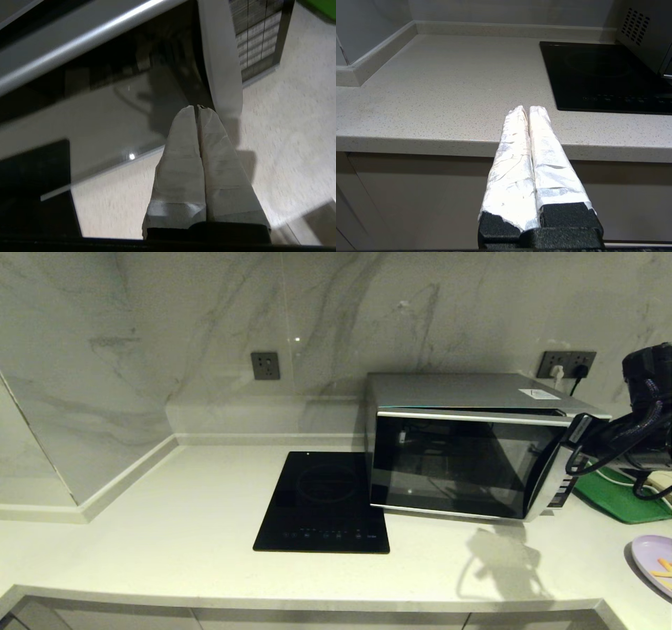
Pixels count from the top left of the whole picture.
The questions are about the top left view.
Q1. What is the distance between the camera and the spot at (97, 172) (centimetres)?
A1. around 40.4 centimetres

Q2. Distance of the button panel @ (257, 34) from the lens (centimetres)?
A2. around 27.9 centimetres

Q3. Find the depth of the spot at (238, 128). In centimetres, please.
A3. around 36.9 centimetres

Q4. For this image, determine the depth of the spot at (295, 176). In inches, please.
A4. around 12.7 inches

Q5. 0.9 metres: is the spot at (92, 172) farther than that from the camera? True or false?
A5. false

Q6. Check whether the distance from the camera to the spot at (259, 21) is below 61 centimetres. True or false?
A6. true

